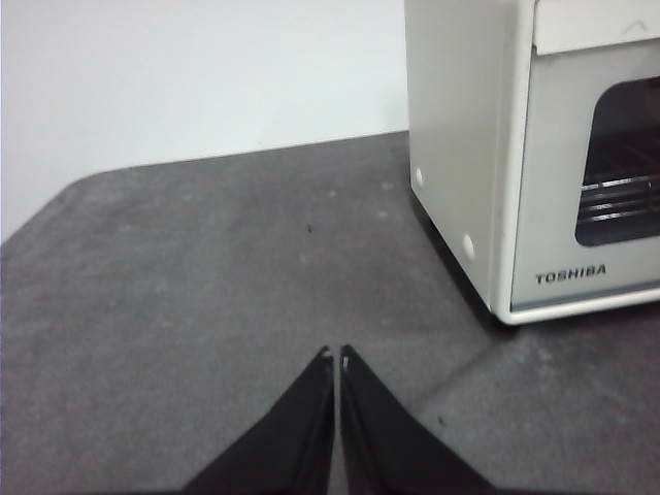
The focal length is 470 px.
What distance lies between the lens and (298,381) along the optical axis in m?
0.10

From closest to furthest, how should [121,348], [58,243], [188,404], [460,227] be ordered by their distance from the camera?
[188,404] < [460,227] < [121,348] < [58,243]

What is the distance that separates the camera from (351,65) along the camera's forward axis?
0.67 meters

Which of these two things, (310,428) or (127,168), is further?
(127,168)

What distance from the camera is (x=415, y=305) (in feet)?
1.14

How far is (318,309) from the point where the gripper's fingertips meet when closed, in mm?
228

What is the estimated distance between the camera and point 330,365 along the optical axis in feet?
0.34

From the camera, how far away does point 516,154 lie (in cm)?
22.6

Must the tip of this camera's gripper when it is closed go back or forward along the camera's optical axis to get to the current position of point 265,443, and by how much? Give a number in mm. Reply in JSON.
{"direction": "back", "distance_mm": 57}

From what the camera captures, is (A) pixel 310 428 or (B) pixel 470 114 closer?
(A) pixel 310 428

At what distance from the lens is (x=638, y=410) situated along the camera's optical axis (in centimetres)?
24.8

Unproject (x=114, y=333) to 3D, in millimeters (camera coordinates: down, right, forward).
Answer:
(66, -172, 364)

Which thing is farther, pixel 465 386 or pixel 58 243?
pixel 58 243

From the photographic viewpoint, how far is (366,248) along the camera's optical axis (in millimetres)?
432

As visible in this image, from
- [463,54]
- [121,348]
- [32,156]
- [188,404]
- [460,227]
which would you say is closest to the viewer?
[463,54]

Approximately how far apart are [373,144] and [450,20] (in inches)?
16.02

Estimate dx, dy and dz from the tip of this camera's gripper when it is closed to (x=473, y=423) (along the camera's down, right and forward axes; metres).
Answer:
(0.068, 0.074, 0.122)

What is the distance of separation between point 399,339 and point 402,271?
0.276 feet

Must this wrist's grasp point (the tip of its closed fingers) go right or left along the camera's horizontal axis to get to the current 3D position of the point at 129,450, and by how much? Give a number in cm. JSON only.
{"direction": "left", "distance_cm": 11.8}

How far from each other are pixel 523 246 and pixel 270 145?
20.93 inches

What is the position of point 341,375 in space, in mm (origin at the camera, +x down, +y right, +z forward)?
(27, 1, 99)

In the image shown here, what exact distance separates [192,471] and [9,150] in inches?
25.68

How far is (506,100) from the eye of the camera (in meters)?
0.22

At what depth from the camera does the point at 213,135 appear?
0.71 meters

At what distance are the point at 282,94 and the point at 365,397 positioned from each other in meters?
0.65

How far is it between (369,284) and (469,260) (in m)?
0.10

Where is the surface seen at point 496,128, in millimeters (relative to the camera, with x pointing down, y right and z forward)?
(-59, 78, 232)
